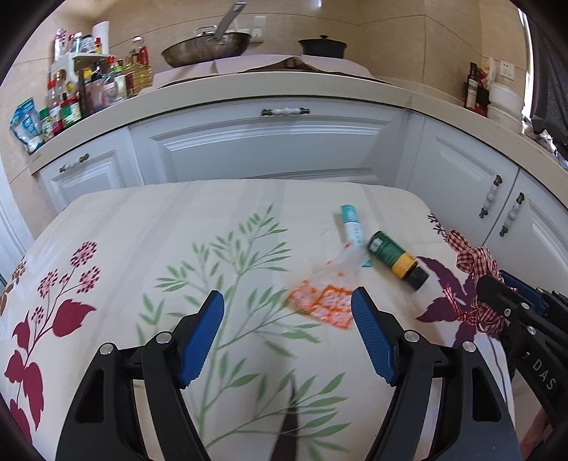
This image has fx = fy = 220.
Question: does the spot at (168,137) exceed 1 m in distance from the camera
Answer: no

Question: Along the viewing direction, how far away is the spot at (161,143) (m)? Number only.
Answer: 0.437

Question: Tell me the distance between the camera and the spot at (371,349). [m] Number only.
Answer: 0.083

